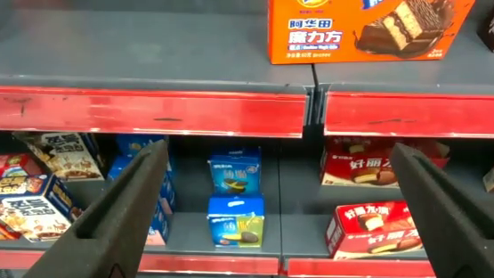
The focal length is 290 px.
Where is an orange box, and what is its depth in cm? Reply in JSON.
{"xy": [324, 30], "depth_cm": 26.8}
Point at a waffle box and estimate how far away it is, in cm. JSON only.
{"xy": [371, 228], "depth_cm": 51.6}
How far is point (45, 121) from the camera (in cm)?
28.1
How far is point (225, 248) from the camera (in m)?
0.591
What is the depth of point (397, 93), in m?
0.272
